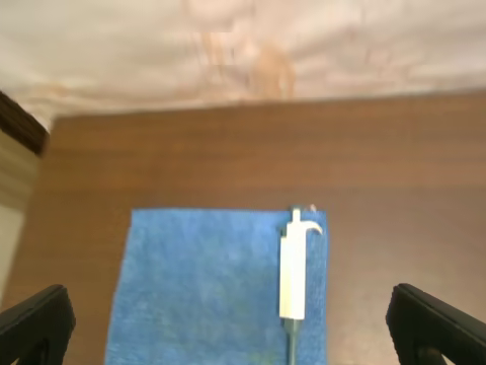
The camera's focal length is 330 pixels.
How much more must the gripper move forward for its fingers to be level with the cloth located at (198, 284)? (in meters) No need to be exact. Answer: It's 0.27 m.
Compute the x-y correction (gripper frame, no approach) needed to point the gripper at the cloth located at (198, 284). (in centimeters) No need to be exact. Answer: In gripper coordinates, pointing the fingers straight at the cloth located at (198, 284) calls for a shift of 5 cm to the left and 25 cm down.
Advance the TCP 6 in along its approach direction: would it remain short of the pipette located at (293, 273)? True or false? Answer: True.
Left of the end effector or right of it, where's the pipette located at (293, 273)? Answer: right
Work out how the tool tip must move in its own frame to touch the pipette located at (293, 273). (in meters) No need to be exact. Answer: The gripper should go 0.07 m to the right, 0.22 m down and 0.26 m forward.
